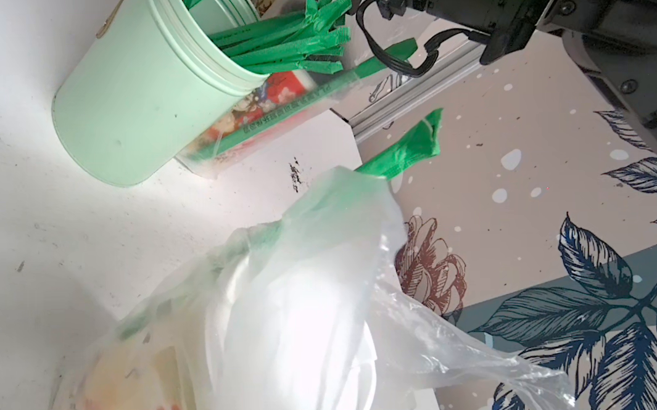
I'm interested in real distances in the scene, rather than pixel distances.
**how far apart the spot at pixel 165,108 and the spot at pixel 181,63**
Looks like 3.7 centimetres.

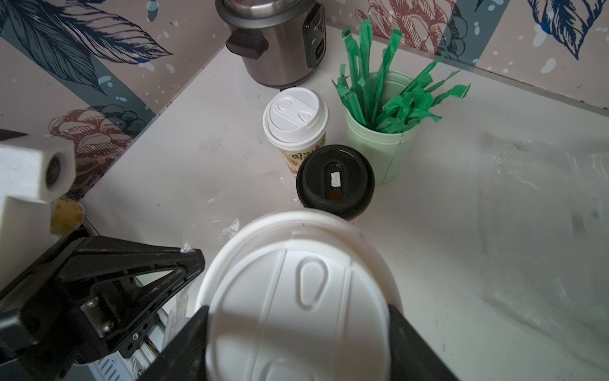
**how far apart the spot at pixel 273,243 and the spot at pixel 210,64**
Looks like 67.7 centimetres.

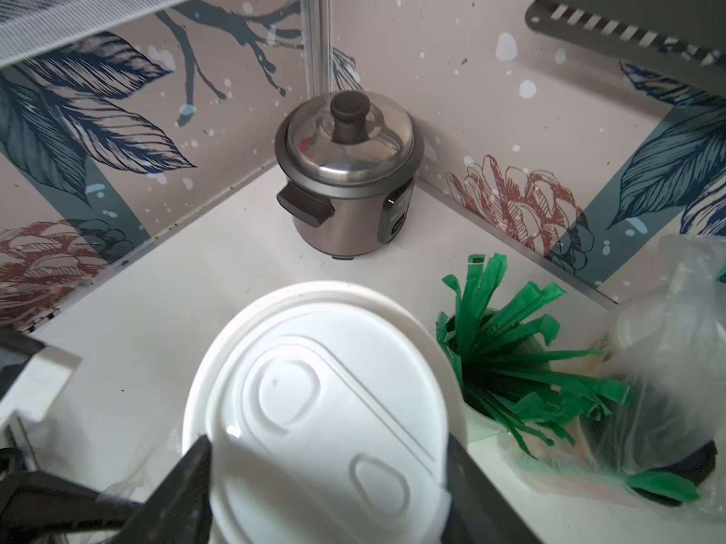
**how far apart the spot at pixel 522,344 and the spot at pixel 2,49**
Looks like 56.8 centimetres.

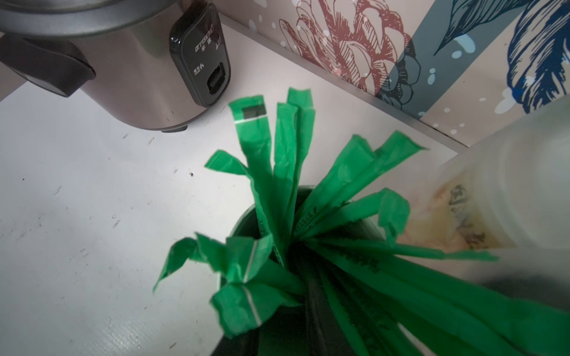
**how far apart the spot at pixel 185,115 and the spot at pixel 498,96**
Looks like 43.7 centimetres.

